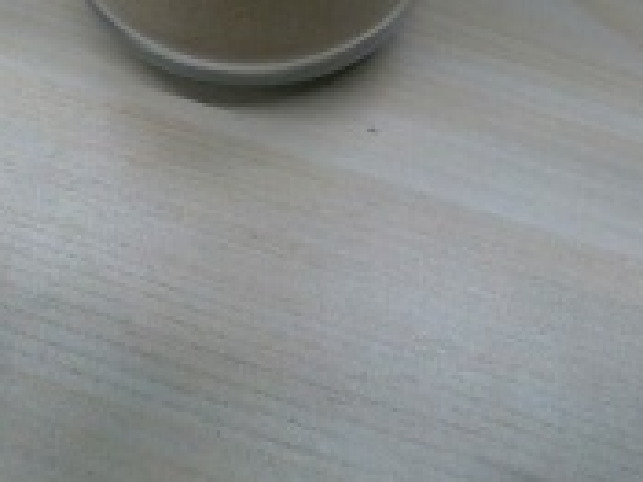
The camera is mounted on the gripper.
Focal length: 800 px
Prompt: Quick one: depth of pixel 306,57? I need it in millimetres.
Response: 118 mm.

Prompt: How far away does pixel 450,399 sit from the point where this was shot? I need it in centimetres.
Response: 10.2 cm.

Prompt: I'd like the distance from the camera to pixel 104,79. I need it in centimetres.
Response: 12.3 cm.

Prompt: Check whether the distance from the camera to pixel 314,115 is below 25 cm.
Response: Yes.

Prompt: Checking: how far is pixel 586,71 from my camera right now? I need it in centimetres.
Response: 13.5 cm.

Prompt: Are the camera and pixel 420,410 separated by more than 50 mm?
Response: Yes.

